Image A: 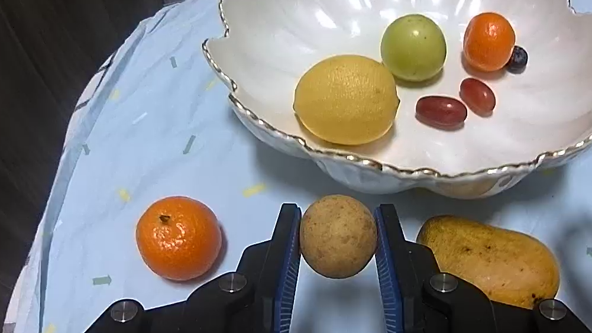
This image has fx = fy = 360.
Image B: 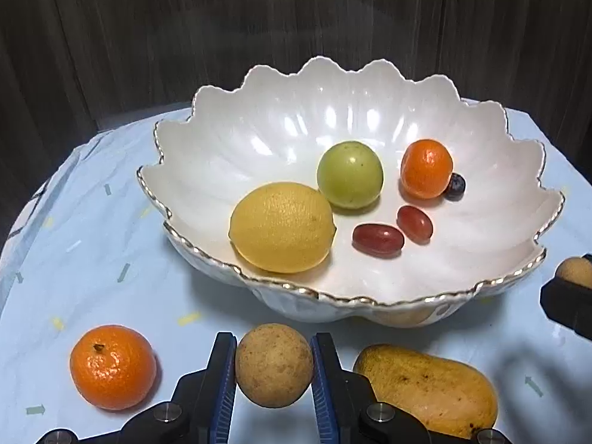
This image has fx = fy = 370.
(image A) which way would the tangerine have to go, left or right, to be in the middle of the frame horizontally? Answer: right
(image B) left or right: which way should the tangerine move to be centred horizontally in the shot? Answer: right
